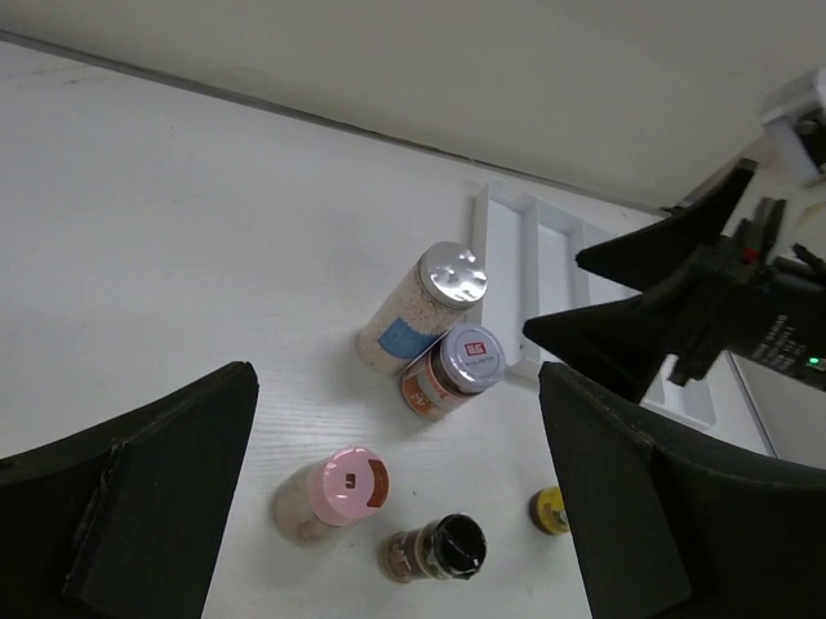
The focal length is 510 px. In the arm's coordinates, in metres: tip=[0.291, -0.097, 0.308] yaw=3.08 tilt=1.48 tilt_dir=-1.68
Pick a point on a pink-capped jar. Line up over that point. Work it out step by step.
Pink-capped jar: pixel (340, 490)
Going straight down, the gripper lands at: (238, 534)
Gap right in the image ≈ 0.044 m
Gap up in the image ≈ 0.014 m
Image right, in the arm's axes = (cos(yaw), sin(yaw)) = (cos(3.08), sin(3.08)) = (-0.998, 0.062)
Image up, in the arm's axes = (-sin(yaw), cos(yaw)) = (-0.062, -0.998)
Move = gap right · image right + gap up · image up = 0.044 · (-0.998, 0.062) + 0.014 · (-0.062, -0.998) = (-0.045, -0.011) m
Target = tip + move = (0.291, -0.097) + (-0.045, -0.011) = (0.246, -0.108) m
Distance to move = √((-0.045)² + (-0.011)²) = 0.046 m
Lined up already (within 0.02 m)? 0.046 ≥ 0.02, so no
